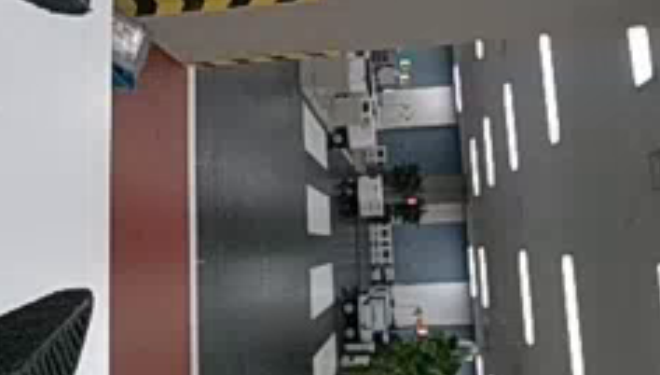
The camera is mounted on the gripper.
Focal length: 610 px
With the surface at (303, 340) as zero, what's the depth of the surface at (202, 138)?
-2.66 m

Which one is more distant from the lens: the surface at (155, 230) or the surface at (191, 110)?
the surface at (191, 110)

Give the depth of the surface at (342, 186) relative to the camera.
10.21 m

